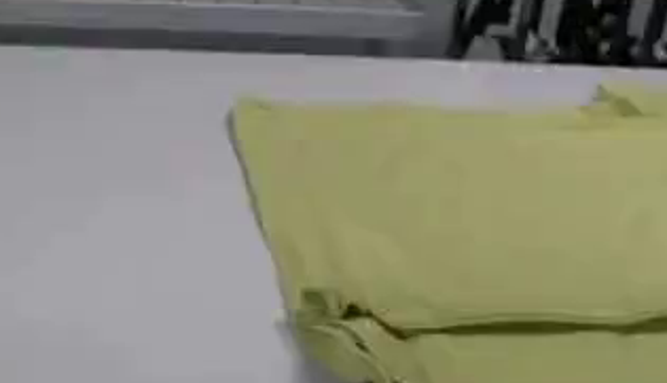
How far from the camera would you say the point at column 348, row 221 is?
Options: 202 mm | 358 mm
358 mm
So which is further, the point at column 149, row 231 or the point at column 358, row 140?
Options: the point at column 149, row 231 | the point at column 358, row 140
the point at column 358, row 140
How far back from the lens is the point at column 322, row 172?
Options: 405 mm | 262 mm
405 mm
